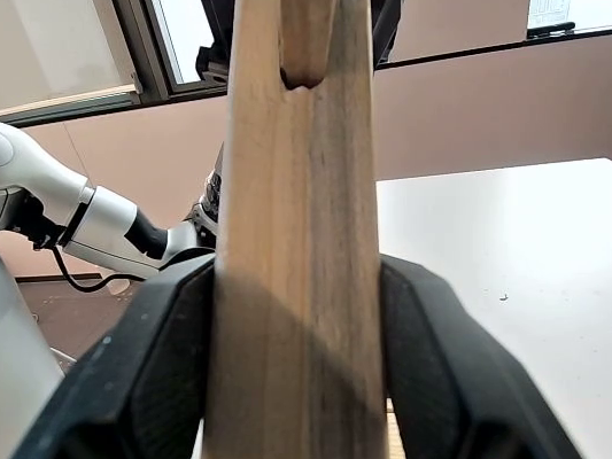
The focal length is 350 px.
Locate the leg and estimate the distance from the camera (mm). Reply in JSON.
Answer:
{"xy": [299, 294], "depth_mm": 83}

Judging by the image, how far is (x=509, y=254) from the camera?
0.534 meters

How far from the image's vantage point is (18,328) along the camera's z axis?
0.284 m

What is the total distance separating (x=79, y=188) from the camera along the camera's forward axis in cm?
33.7

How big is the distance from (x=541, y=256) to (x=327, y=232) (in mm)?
548

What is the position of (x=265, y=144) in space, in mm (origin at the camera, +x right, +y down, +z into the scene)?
(-11, -24, 97)

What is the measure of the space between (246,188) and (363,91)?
45mm

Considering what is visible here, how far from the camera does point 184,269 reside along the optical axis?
0.287ft

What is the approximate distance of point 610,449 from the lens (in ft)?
0.909

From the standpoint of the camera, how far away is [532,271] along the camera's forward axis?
49.0 cm

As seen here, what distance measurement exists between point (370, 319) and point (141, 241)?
34.6 cm

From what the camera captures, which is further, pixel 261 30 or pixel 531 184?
pixel 531 184

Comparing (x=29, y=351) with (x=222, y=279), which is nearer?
(x=222, y=279)

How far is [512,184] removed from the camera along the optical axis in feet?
2.437

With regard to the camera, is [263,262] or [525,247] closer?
[263,262]

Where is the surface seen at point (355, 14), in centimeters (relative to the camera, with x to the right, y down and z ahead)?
(1.5, -6.6, 11.0)

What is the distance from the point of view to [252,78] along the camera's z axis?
104 mm

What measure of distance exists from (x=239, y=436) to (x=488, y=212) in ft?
2.246
